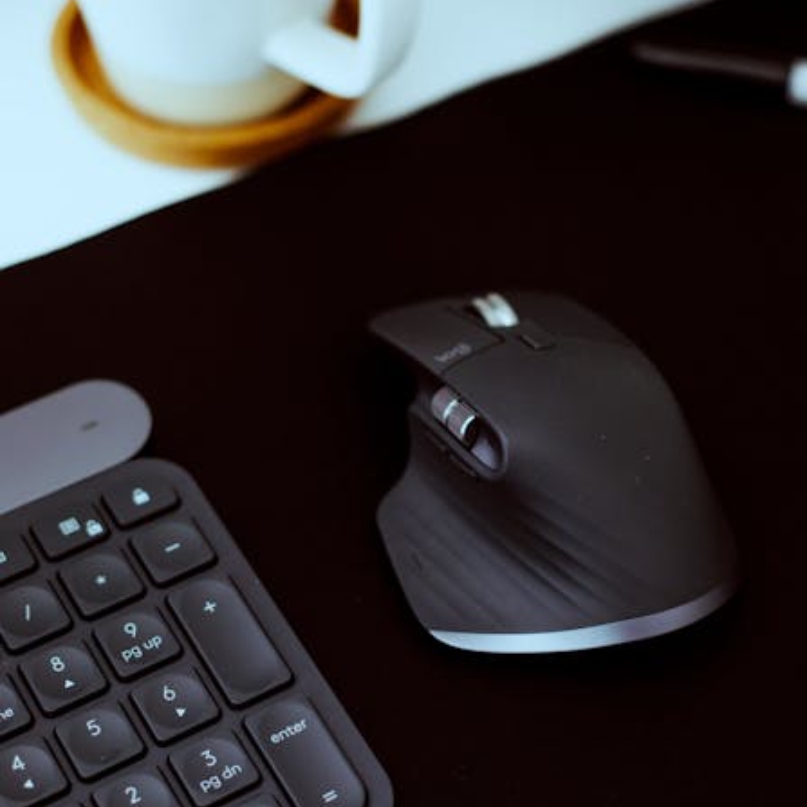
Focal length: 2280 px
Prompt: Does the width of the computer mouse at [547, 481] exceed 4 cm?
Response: Yep

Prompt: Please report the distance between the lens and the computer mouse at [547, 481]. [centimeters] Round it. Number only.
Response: 53

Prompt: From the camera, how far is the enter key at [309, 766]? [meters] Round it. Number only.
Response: 0.51

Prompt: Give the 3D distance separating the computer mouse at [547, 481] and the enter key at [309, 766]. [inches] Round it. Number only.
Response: 3

